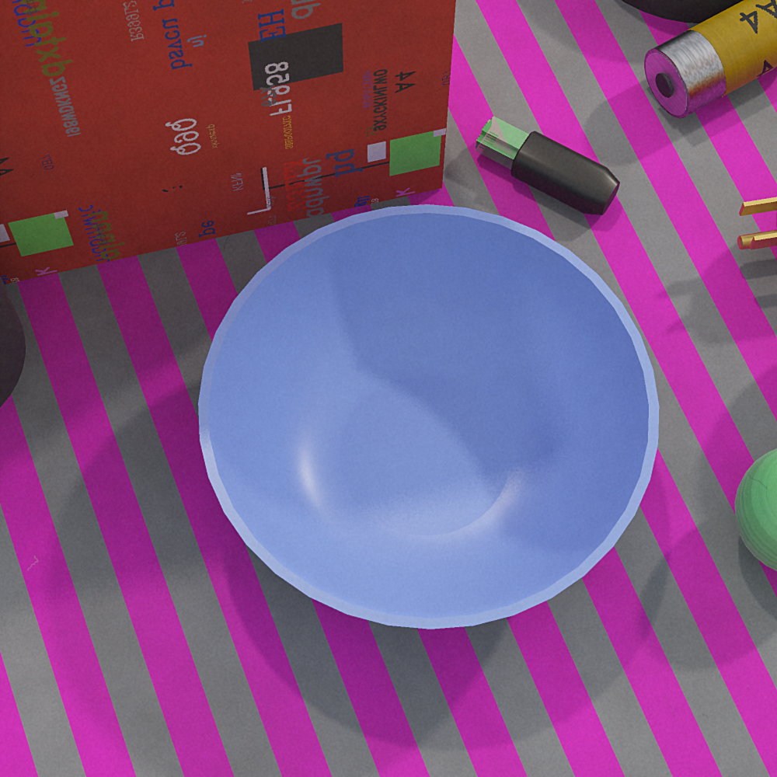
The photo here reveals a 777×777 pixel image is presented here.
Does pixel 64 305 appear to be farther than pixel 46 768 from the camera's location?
Yes

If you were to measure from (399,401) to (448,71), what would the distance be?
105 millimetres

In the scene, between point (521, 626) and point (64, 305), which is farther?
point (64, 305)

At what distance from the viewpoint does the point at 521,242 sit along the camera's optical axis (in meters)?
0.505

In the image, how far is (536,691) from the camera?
48.9cm

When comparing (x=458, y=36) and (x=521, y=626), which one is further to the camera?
(x=458, y=36)

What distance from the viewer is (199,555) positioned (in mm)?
506

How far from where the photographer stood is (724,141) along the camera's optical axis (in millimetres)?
568

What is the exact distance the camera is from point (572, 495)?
0.499 metres

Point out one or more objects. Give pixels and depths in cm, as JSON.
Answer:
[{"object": "plug", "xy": [549, 166], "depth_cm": 54.7}, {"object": "bowl", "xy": [428, 416], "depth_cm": 52.1}]

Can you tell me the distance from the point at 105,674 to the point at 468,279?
0.166 meters

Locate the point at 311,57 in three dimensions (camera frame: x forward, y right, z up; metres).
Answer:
(0.471, -0.022, 0.095)

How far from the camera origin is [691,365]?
53.3cm

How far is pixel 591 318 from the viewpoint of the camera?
0.503m

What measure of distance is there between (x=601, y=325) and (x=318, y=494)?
10.2 cm

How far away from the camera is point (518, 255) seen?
0.509m

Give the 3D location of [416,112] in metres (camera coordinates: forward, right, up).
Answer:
(0.511, 0.009, 0.086)

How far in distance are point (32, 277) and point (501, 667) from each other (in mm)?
201
